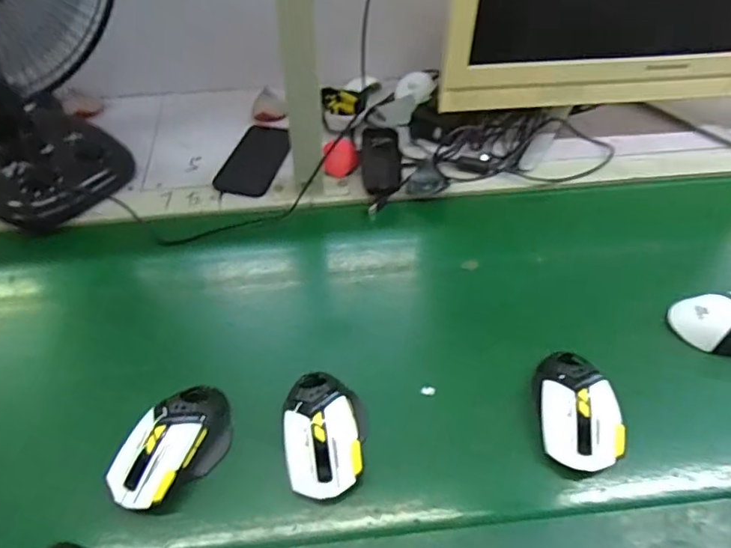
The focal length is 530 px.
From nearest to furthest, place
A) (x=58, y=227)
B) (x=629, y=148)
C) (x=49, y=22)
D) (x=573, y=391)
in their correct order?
(x=573, y=391) < (x=49, y=22) < (x=58, y=227) < (x=629, y=148)

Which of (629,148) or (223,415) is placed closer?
(223,415)

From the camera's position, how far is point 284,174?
27.50 inches

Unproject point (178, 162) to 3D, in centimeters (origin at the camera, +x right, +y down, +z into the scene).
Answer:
(-25.2, -14.9, 70.6)

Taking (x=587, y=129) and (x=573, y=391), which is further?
(x=587, y=129)

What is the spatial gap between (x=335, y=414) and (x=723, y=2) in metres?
0.73

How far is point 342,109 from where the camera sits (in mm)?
770

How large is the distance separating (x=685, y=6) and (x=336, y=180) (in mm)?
524

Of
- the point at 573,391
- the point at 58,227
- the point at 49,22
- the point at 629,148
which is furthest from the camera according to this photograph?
the point at 629,148

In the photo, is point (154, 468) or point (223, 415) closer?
point (154, 468)

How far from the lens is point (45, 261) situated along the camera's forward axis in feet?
1.99

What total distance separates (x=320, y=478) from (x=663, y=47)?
735 millimetres

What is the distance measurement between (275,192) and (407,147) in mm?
194

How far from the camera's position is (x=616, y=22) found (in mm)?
761

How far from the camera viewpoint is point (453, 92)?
0.67 metres

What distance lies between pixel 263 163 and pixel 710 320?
1.778 feet

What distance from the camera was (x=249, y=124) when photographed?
2.522 ft

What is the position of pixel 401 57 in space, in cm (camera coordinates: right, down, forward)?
(5.5, -34.2, 84.5)

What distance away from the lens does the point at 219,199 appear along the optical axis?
67.1cm

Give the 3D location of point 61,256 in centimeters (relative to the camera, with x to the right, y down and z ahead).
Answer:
(-35.1, -2.0, 60.1)

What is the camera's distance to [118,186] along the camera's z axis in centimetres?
66.8

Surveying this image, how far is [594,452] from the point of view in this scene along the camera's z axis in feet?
1.51

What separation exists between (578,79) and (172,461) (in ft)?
2.10
